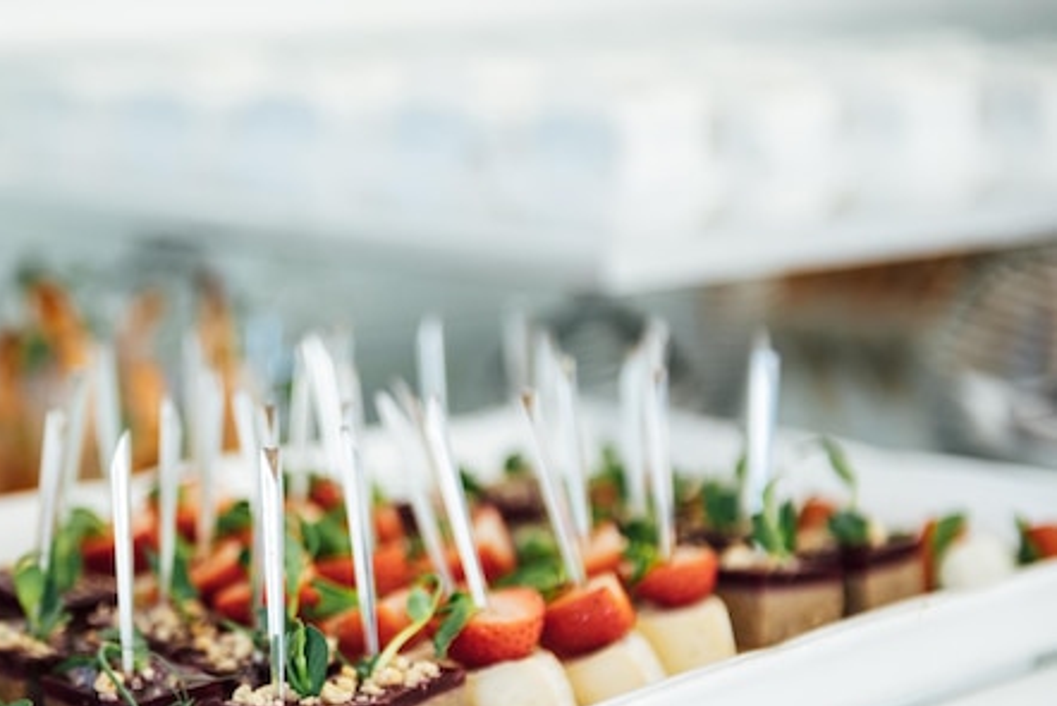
<question>How far from the surface at (907, 570) is the strawberry slice at (500, 628)? In centimeters, please.</question>
<answer>14.6 centimeters.</answer>
<question>I want to know how far the strawberry slice at (500, 628) is from the camera. In centimeters, please.</question>
<answer>73.9 centimeters.</answer>
<question>Along the viewing direction, how far away is the surface at (907, 570)? In centimeters, please.</question>
<answer>83.0 centimeters.</answer>
<question>How far is the surface at (484, 625) from me, looking through this camera? In centimeters, please.</question>
<answer>74.0 centimeters.</answer>
<question>The surface at (646, 577) is how far from the camera? In centimeters, please.</question>
<answer>79.4 centimeters.</answer>
<question>The surface at (646, 577) and the surface at (484, 625): distance? In centimeters, please.</question>
<answer>7.1 centimeters.</answer>
<question>Give me the range from the camera to the surface at (680, 623). In centimeters, please.</question>
<answer>78.1 centimeters.</answer>
